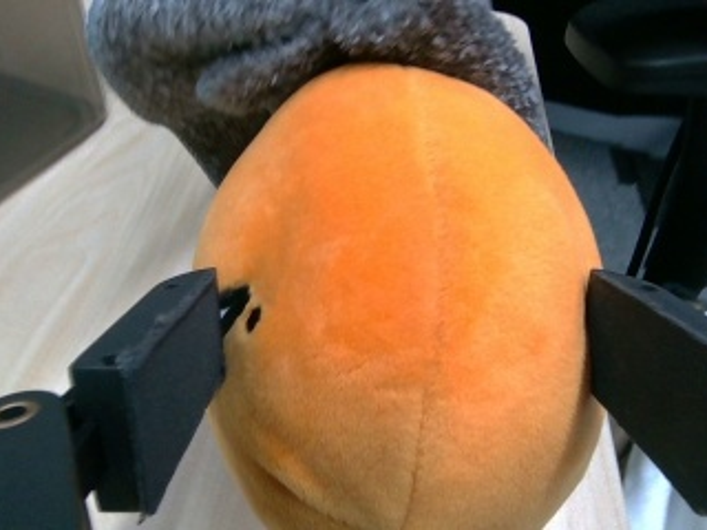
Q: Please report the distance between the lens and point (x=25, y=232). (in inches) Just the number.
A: 8.9
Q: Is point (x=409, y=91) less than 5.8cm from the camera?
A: nope
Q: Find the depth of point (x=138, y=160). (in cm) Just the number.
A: 26.4
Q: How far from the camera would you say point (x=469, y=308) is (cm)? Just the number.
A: 8.0
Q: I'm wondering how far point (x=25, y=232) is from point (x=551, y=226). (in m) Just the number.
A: 0.235
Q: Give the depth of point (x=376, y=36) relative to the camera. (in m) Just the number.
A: 0.114
